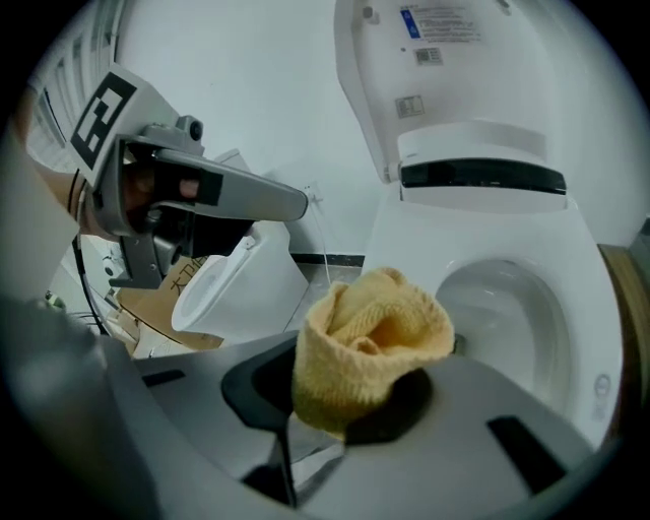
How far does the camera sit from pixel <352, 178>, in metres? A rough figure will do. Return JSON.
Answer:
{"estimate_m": 0.48}
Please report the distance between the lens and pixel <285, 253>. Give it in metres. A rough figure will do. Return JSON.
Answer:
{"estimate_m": 0.66}
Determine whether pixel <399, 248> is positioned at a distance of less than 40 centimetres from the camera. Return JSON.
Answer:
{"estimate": true}
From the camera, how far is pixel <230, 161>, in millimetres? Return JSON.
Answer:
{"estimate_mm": 417}
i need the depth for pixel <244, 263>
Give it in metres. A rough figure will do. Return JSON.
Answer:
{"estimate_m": 0.49}
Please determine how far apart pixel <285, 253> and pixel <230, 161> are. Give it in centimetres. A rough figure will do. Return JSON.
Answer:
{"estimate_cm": 42}
